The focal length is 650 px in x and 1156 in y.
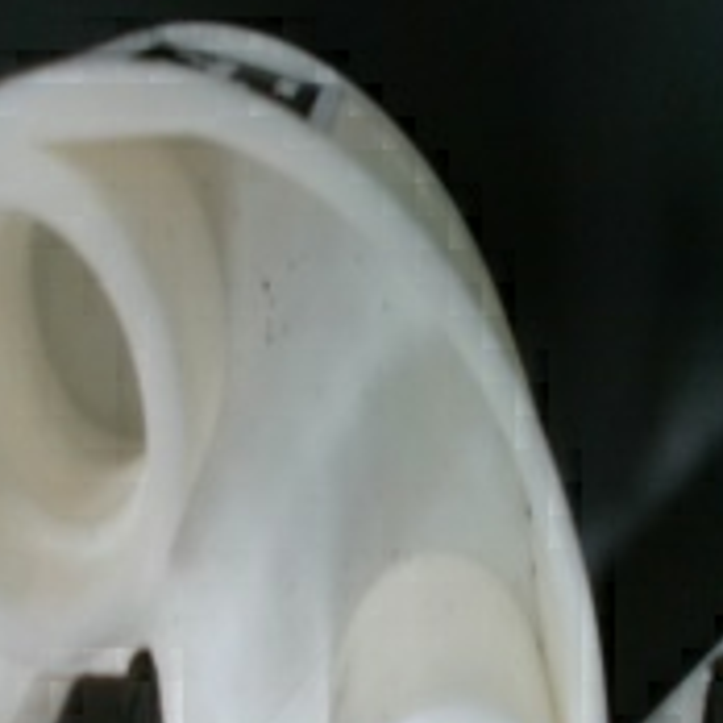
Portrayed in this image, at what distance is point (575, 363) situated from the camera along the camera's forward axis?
97mm

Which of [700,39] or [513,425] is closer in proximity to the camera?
[513,425]

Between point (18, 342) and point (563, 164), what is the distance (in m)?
0.074

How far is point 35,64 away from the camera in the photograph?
0.298ft

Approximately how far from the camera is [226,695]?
9.9 cm

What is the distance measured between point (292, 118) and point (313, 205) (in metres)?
0.020

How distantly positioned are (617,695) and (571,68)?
2.31 inches

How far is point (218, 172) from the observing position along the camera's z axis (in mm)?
83

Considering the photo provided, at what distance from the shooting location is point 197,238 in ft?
0.270

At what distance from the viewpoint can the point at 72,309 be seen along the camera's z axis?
0.089 m

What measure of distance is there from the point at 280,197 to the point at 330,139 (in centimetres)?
1.9

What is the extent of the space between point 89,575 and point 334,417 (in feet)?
0.104

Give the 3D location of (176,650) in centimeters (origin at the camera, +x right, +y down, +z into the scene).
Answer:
(-2.7, 2.4, 9.7)

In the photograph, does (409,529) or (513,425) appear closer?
(513,425)

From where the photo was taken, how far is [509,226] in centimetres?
9.3

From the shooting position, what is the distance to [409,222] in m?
0.064

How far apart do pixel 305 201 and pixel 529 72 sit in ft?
0.106

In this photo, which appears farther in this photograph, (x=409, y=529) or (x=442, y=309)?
(x=409, y=529)

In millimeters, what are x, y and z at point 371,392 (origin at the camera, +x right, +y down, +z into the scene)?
(1, 2, 88)

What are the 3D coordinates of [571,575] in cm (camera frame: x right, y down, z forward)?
(2.3, 1.3, 7.1)

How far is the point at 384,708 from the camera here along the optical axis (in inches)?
3.20
